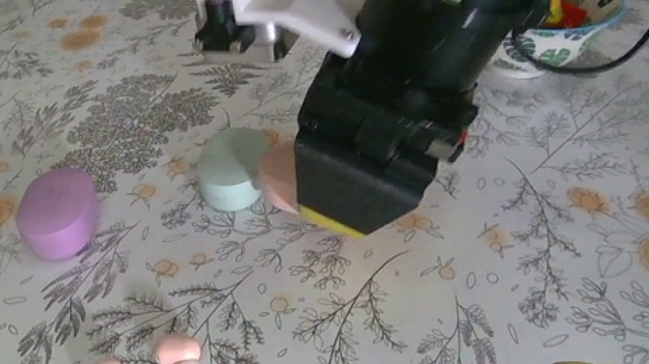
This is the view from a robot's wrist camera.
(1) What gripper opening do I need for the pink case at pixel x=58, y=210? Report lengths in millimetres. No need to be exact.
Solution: 46 mm
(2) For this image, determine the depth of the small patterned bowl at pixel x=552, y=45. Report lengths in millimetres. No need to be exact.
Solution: 372 mm
